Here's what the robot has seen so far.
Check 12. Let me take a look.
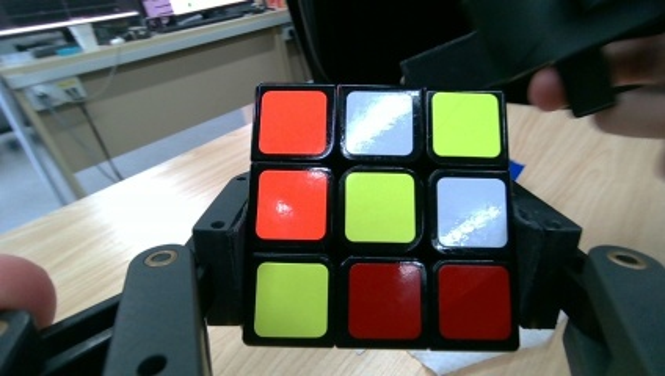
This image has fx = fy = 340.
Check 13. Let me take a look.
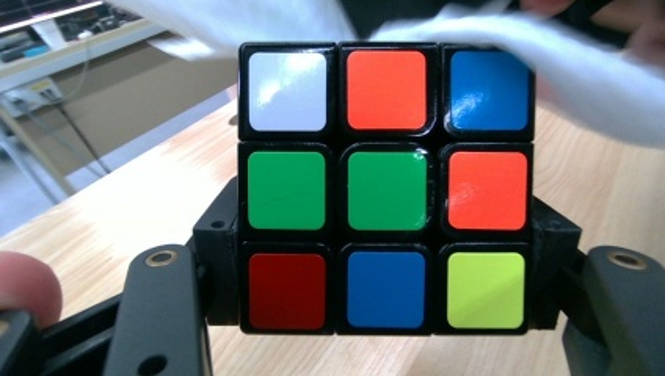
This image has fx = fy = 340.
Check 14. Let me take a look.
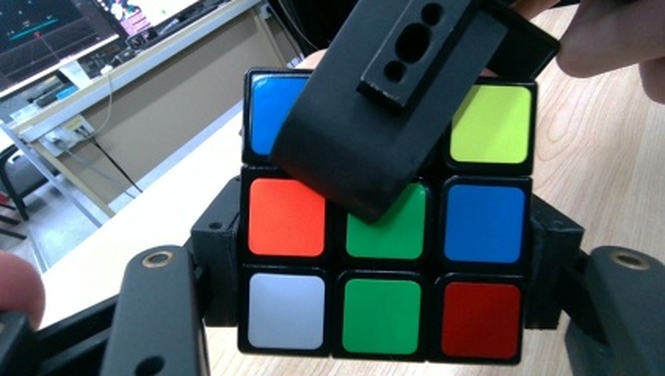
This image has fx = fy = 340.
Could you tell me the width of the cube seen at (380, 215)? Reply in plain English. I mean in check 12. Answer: Roughly 6.1 cm.
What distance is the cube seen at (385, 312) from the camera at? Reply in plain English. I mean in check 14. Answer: 7.4 cm.
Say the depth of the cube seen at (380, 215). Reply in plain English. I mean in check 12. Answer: Around 7.9 cm.
